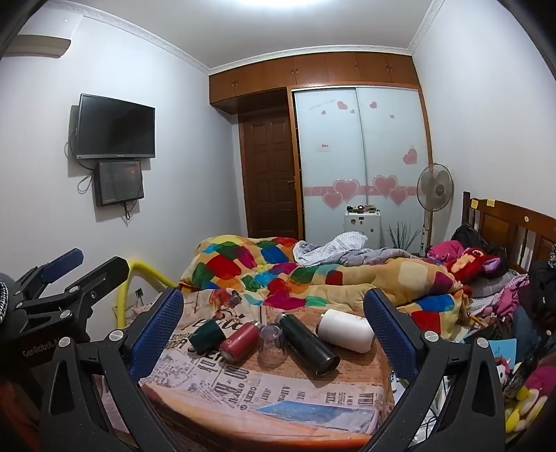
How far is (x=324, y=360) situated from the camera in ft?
1.171

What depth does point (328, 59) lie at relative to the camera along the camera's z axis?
177.0cm

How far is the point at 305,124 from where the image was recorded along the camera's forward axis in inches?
82.69

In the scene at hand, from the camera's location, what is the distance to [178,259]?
1.843 m

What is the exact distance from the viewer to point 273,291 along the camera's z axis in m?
0.912

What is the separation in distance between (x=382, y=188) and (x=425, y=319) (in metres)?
1.761

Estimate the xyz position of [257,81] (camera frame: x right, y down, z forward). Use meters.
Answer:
(-0.161, -1.721, 2.058)

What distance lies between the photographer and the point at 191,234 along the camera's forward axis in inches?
81.62

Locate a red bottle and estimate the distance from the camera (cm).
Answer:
[240, 341], 44.6 cm

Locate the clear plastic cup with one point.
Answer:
(271,344)

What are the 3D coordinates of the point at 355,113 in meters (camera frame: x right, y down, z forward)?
(0.891, -1.224, 1.908)

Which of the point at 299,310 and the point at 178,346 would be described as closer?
the point at 178,346

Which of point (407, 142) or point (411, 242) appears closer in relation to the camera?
point (407, 142)

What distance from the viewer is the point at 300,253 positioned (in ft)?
4.086

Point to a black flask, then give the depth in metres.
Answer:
(308,344), 0.408 metres

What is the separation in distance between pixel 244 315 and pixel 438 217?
2.105 metres

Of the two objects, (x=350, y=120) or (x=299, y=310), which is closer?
(x=299, y=310)

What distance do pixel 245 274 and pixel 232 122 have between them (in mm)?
2636

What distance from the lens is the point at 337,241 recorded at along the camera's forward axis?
3.915 feet

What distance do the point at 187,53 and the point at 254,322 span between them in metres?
2.576
